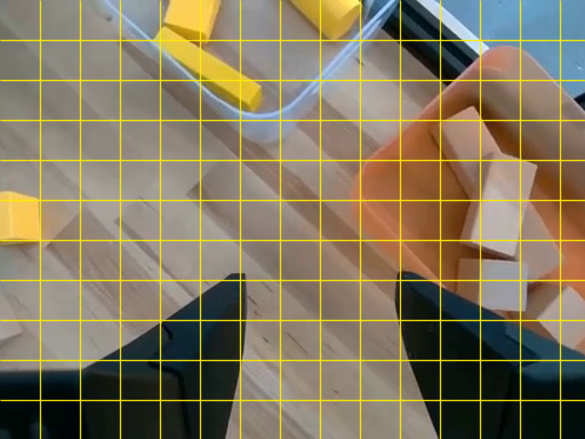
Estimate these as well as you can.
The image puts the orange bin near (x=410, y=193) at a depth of 11 inches.
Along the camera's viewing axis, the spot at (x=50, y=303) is 10 inches out.
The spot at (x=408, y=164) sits 11 inches from the camera.
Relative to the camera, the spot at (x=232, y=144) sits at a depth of 11 inches.
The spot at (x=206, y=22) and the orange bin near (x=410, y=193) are 7 inches apart.
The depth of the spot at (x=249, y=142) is 11 inches.
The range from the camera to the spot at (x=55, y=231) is 10 inches.
